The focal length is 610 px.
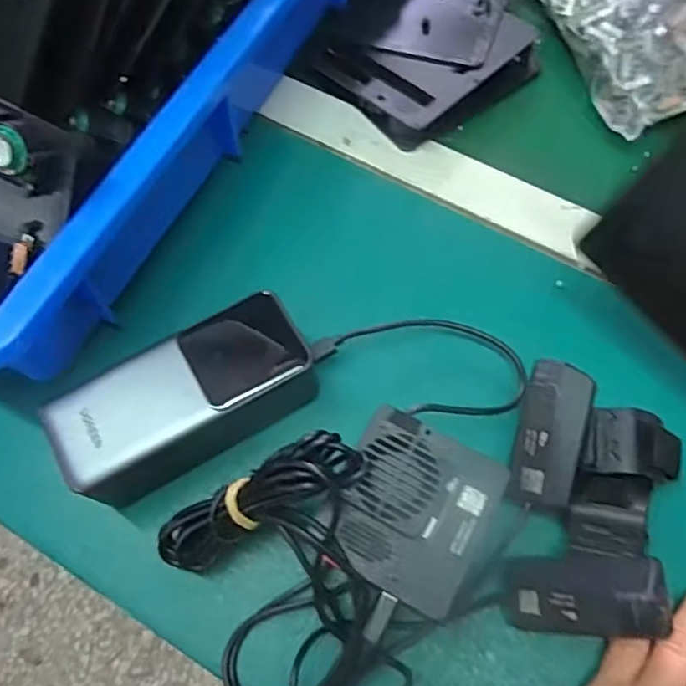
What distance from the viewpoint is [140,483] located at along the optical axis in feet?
1.045

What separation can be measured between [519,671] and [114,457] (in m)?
0.217

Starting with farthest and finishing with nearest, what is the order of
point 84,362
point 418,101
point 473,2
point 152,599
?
point 473,2 > point 418,101 > point 84,362 > point 152,599

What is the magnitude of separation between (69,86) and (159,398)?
0.155m

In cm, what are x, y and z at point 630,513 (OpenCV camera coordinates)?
(13.6, 8.0, 28.2)

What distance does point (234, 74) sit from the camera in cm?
34.9

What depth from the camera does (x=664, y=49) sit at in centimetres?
39.9

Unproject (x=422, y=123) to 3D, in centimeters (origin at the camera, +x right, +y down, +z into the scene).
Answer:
(5.2, -14.3, 39.6)

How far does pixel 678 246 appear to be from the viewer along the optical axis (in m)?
0.272

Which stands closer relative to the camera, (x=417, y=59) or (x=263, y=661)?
(x=263, y=661)

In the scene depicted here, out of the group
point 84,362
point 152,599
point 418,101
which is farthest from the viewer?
point 418,101

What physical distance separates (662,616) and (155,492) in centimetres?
24.6

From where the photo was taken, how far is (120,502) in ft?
1.029

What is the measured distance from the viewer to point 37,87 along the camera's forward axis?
0.286 metres

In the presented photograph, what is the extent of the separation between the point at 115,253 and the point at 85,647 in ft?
3.005

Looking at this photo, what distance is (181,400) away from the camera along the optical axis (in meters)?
0.298

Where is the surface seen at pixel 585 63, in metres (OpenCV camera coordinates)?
(0.172, -0.198, 0.428)

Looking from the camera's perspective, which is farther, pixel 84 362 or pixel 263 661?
pixel 84 362

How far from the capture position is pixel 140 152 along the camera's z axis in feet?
1.016

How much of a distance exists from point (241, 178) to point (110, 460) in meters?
0.209

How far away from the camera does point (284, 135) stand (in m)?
0.421

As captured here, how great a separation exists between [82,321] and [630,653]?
315mm

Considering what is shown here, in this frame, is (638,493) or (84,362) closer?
(638,493)
